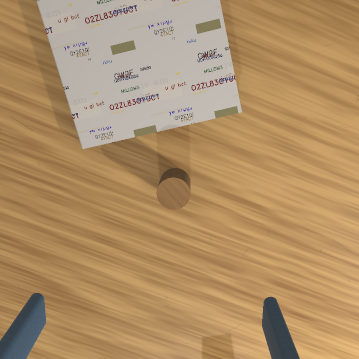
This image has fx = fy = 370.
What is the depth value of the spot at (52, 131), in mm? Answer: 319
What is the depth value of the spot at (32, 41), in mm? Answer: 297
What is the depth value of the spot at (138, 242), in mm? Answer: 346
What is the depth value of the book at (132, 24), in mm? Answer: 279
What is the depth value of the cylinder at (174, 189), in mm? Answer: 299
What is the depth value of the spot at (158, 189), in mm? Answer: 299
